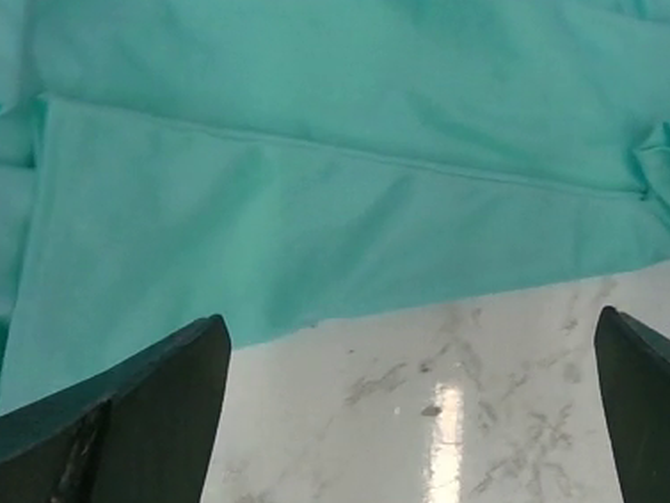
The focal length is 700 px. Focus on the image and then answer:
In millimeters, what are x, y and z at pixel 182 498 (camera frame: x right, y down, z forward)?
(-26, 42, 123)

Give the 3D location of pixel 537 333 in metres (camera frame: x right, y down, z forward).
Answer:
(0.125, 0.051, 0.420)

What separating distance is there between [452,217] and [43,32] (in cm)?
23.7

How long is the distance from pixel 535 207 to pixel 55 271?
272 mm

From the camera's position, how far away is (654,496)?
108 mm

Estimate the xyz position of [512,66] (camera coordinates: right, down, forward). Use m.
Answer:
(0.114, -0.119, 0.436)

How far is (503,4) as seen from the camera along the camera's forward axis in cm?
43.5

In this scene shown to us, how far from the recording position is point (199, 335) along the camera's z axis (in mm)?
134

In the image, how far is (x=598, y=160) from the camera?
0.436 metres

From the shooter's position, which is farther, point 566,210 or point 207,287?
point 566,210

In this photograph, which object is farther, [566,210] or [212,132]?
[566,210]

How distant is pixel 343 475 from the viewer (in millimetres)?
397

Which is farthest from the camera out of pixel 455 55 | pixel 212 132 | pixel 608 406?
pixel 455 55

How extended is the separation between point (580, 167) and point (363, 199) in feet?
0.472

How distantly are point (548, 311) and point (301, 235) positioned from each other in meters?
0.159

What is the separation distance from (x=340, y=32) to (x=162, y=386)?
1.152ft

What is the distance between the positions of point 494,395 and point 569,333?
0.204 ft

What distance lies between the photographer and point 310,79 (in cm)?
42.2

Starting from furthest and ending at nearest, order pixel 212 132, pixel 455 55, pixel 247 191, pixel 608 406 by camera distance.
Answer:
pixel 455 55
pixel 247 191
pixel 212 132
pixel 608 406

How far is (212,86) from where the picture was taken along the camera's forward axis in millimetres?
414

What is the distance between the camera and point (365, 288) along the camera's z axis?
41.0 cm

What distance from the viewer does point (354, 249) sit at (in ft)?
1.352

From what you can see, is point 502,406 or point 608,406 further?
point 502,406
